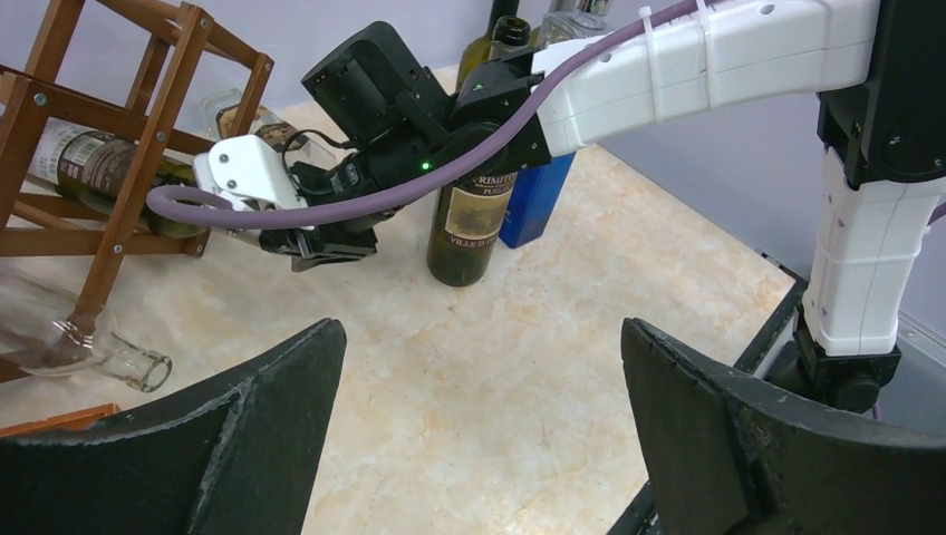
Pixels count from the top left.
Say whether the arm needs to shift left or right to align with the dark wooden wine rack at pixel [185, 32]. Left
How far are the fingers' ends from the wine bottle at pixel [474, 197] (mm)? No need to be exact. 324 mm
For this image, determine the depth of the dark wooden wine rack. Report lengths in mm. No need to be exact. 398 mm
